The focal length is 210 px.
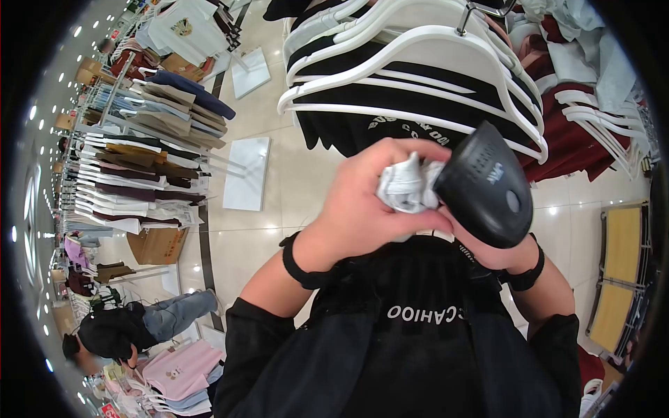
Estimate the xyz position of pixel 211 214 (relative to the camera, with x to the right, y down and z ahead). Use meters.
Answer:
(-1.081, -0.002, 1.575)

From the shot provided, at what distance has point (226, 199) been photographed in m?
1.531

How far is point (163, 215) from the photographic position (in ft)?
2.255

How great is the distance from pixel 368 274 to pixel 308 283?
0.347 feet

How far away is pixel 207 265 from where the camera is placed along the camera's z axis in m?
1.582

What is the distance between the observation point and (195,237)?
162.6 cm

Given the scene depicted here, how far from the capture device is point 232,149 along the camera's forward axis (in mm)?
1531

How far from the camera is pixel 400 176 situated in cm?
15.2

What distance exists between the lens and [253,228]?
148.7 cm

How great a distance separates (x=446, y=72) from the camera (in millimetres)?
200

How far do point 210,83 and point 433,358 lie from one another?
8.761 ft

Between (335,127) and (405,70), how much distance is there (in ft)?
0.772

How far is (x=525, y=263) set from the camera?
17.0 cm

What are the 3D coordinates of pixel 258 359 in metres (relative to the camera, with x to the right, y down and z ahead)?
(-0.096, 0.172, 0.199)

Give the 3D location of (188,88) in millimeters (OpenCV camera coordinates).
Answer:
(-686, -571, 660)
